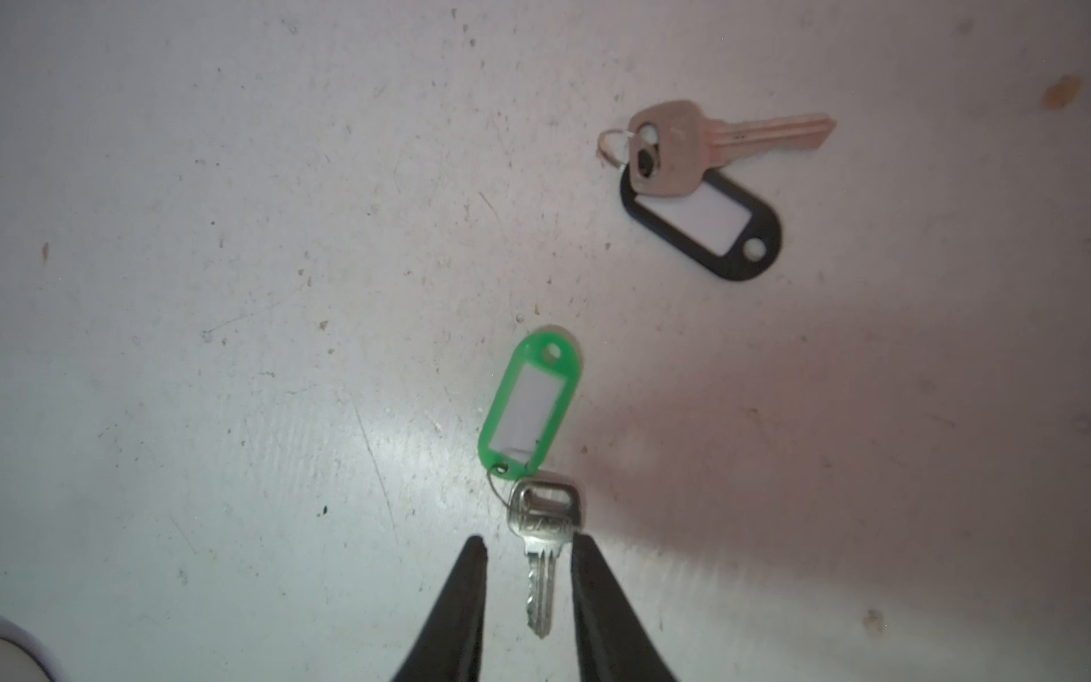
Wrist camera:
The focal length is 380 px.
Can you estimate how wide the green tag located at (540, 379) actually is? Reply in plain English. To grasp the green tag located at (540, 379), the gripper must open about 2.3 cm.
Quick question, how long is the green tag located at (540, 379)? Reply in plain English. In the real world, the longest dimension of the green tag located at (540, 379) is about 5.0 cm.
